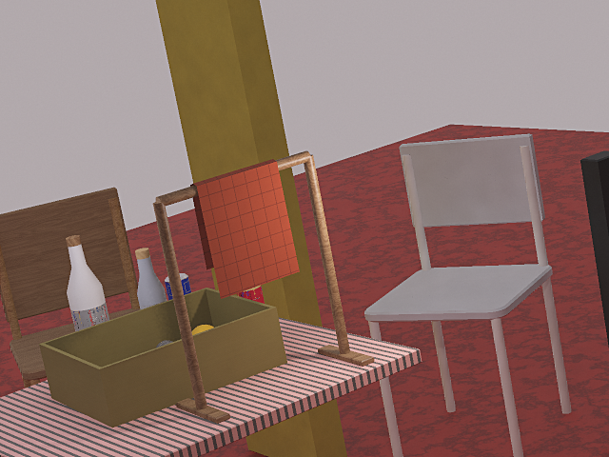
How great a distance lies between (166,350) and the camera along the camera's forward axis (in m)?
3.270

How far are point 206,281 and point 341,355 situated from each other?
3.984 metres

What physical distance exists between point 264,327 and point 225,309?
8.63 inches

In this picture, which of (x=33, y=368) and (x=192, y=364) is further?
(x=33, y=368)

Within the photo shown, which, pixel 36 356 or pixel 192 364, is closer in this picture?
pixel 192 364

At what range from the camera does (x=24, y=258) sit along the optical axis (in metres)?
5.162

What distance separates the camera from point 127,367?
3230 mm

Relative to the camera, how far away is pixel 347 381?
325.1 cm

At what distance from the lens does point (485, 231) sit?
285.13 inches

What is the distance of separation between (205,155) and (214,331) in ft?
5.343

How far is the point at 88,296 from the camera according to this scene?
3.525m

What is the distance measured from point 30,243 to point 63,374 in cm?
183.1

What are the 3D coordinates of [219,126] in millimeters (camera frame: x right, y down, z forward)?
(-242, -291, 4779)

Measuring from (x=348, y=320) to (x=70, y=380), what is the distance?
3057mm

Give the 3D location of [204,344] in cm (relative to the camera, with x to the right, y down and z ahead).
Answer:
(-19.8, 22.8, 331.2)

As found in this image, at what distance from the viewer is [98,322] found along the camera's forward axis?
3.542m

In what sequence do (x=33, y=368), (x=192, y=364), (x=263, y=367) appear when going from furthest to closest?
1. (x=33, y=368)
2. (x=263, y=367)
3. (x=192, y=364)

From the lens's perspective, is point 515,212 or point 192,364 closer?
point 192,364

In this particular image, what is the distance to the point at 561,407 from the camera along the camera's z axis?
196.71 inches

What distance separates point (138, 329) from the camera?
140.14 inches

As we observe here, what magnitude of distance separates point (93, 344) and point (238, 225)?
20.04 inches

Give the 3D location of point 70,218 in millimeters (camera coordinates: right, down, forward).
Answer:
(-721, -31, 5180)

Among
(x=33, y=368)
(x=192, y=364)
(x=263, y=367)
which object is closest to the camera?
(x=192, y=364)
